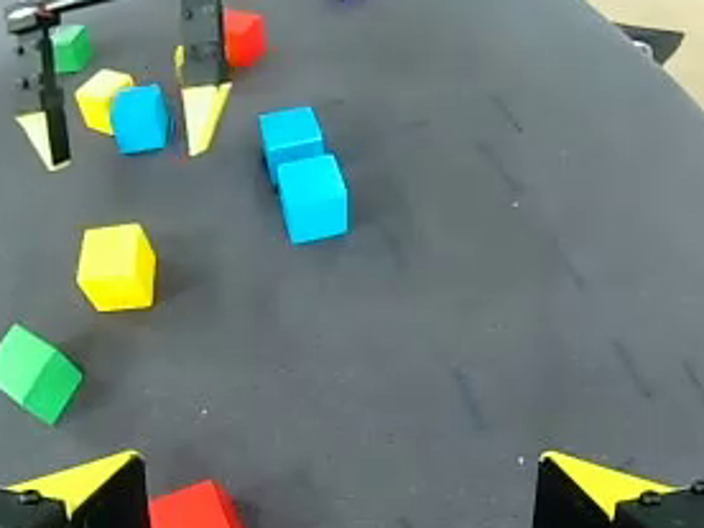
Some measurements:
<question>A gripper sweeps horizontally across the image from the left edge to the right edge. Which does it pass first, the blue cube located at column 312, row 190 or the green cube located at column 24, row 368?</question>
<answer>The green cube</answer>
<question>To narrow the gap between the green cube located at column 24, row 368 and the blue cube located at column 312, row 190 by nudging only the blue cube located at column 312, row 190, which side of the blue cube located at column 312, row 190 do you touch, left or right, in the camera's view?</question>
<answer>Right</answer>
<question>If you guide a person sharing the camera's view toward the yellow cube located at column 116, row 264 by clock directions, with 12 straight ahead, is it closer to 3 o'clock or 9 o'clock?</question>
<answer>9 o'clock</answer>
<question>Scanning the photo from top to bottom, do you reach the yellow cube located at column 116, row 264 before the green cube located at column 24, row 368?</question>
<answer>Yes</answer>
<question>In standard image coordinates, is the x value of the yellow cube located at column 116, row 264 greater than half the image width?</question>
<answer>No</answer>
